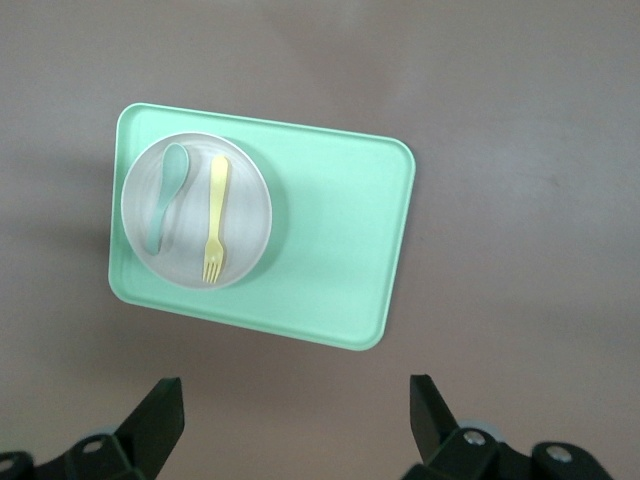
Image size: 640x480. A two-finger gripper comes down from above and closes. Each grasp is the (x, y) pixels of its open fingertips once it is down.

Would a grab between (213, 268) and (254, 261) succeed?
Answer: No

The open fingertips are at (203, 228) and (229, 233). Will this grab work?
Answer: Yes

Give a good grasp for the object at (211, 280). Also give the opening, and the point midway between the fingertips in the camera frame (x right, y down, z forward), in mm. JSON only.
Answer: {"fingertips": [[200, 212], [232, 223]], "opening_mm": 45, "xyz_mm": [-137, -30, 499]}

